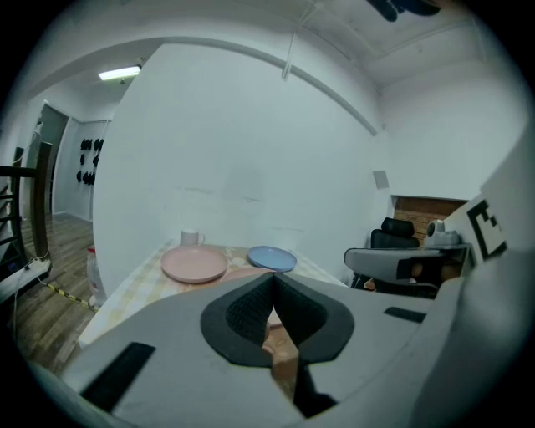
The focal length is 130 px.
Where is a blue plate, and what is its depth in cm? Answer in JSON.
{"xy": [271, 257], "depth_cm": 65.2}
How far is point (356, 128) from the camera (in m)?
1.004
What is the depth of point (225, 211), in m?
0.667
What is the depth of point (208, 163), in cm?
60.6
